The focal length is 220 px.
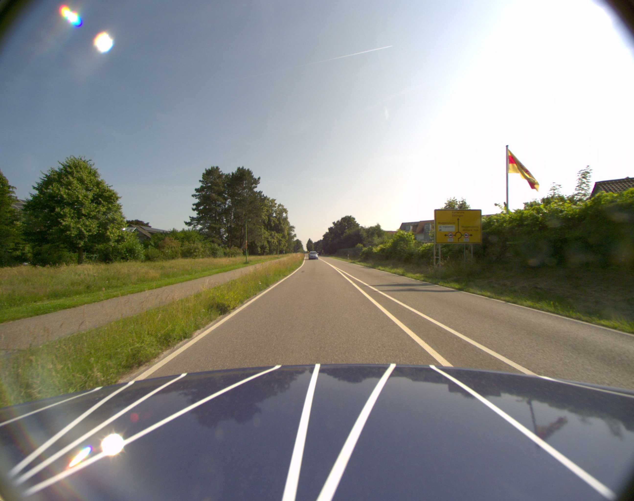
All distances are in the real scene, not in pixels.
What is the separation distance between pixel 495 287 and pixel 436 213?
419cm

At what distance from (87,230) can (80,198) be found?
6.56 feet

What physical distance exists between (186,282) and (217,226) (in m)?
33.6

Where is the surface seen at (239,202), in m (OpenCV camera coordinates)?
(-16.35, -10.38, 46.32)

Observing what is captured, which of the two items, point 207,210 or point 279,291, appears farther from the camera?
point 207,210

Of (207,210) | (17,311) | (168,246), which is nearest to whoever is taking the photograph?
(17,311)

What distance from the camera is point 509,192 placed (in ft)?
38.2

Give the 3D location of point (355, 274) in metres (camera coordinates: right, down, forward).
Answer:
(2.53, 1.47, 15.27)

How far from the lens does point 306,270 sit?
19.1 m

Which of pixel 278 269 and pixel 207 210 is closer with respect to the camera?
pixel 278 269

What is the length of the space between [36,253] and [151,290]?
1621 centimetres

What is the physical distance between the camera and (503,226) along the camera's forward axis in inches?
438

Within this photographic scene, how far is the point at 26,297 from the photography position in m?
6.21

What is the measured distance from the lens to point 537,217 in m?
9.57

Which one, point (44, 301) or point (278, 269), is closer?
point (44, 301)

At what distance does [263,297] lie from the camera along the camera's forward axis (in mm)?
8324

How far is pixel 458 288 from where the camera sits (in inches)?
375

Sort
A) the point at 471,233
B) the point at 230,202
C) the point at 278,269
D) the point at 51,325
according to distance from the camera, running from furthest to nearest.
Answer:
the point at 230,202 > the point at 278,269 > the point at 471,233 > the point at 51,325

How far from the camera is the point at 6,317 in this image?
541 centimetres

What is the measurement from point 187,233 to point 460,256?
39.0 m

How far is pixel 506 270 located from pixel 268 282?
1117cm

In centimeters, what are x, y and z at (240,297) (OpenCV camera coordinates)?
(-255, 146, 728)

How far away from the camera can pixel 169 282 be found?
11311 mm
